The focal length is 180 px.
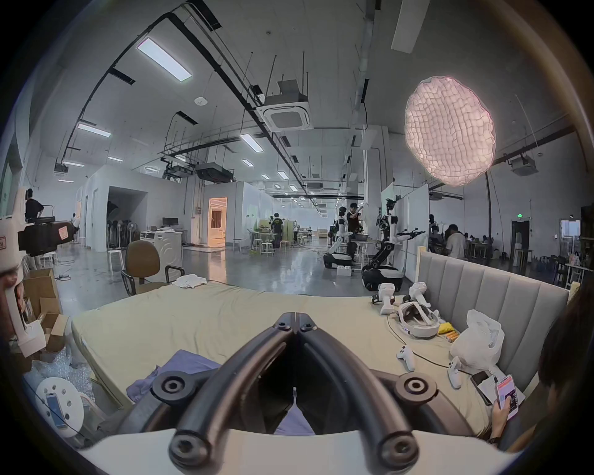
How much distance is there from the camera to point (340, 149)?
7.55 metres

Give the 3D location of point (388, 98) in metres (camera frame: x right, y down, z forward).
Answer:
(2.832, -4.347, 3.853)

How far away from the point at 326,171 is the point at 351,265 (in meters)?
5.84

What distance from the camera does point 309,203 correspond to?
8.07 metres

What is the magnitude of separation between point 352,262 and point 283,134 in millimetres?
6041

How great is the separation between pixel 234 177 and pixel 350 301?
8.44 meters

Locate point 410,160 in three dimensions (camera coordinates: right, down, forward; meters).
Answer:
(5.113, -3.486, 6.423)

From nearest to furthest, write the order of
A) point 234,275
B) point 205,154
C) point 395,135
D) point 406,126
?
point 406,126, point 234,275, point 395,135, point 205,154

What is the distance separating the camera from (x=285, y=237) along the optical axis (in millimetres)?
7770

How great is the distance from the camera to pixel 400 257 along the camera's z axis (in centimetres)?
363.4

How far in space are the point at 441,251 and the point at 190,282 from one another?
13.216 ft

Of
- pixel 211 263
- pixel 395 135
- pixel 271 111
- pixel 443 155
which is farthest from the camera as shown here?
pixel 395 135

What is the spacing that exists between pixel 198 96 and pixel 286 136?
4096mm

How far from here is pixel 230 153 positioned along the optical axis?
7.65 meters

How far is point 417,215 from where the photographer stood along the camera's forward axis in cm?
266.1

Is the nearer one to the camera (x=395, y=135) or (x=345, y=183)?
(x=395, y=135)

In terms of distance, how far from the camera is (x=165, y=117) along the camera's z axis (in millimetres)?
4356

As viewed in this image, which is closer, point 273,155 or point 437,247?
point 437,247

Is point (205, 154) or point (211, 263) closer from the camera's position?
point (211, 263)

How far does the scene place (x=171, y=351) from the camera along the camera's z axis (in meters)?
0.47

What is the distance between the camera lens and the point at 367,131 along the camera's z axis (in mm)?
3652

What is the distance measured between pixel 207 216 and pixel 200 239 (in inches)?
46.38

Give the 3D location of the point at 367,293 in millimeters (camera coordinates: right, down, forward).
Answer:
(1117, 880, 2576)
